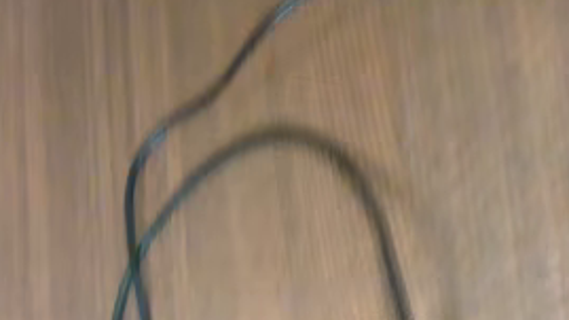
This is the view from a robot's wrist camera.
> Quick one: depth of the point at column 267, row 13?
About 26.8 cm.
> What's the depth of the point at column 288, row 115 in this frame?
About 26.0 cm.
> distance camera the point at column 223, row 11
About 28.3 cm.
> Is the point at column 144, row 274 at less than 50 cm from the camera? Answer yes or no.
Yes.
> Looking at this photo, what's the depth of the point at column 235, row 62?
About 27.8 cm.
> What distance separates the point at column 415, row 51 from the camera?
About 22.7 cm.
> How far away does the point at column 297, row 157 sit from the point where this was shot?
About 25.7 cm.
